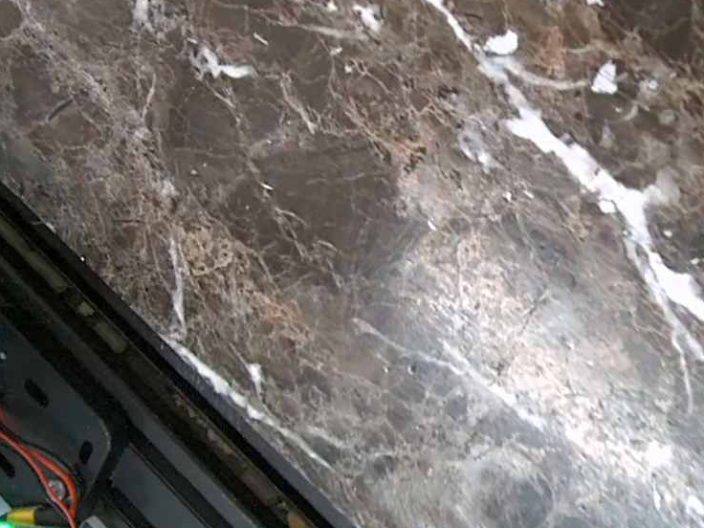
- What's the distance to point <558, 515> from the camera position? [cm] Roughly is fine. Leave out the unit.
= 23
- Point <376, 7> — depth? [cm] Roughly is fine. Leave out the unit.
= 24
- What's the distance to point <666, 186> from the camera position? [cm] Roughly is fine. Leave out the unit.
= 19
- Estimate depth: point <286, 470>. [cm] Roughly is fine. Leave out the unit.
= 29
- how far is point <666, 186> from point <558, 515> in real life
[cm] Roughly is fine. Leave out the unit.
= 12
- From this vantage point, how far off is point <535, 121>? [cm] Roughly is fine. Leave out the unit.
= 21
